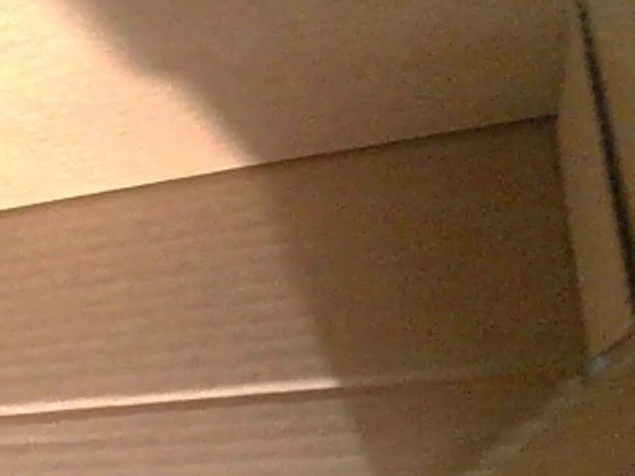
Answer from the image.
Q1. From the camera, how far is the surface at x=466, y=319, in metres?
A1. The surface at x=466, y=319 appears at a camera distance of 0.156 m.

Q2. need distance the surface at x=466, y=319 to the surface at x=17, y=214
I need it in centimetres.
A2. The real-world distance between the surface at x=466, y=319 and the surface at x=17, y=214 is approximately 10.7 cm.

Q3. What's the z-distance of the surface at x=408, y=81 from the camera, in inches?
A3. From where the picture was taken, the surface at x=408, y=81 is about 5.6 in away.

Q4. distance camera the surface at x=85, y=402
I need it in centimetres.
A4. Along the camera's viewing axis, the surface at x=85, y=402 is 17.0 cm out.

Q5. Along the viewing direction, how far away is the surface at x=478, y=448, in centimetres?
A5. The distance from the camera to the surface at x=478, y=448 is 15.0 cm.

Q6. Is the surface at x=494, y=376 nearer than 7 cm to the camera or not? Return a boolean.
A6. false

